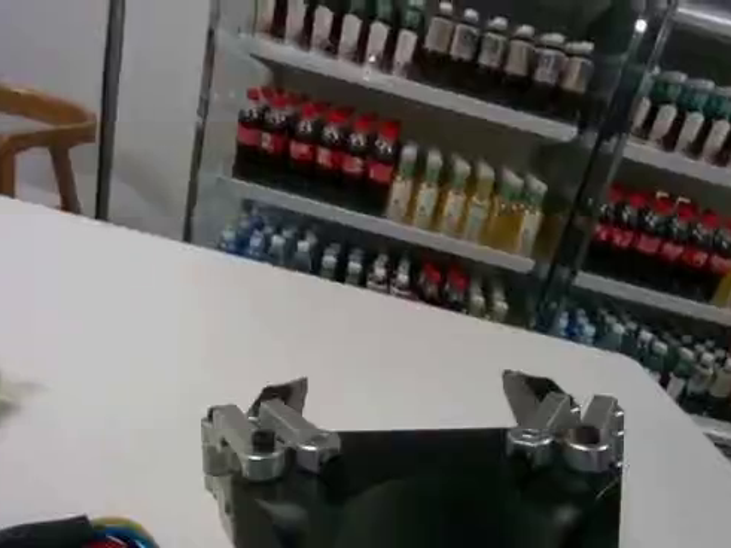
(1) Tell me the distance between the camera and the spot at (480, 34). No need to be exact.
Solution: 1.2 m.
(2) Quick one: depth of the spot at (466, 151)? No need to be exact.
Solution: It's about 1.6 m away.
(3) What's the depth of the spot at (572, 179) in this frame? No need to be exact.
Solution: Around 1.2 m.
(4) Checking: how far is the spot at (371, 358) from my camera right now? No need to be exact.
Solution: Somewhere near 0.5 m.
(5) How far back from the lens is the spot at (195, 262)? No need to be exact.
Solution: 0.6 m, roughly.
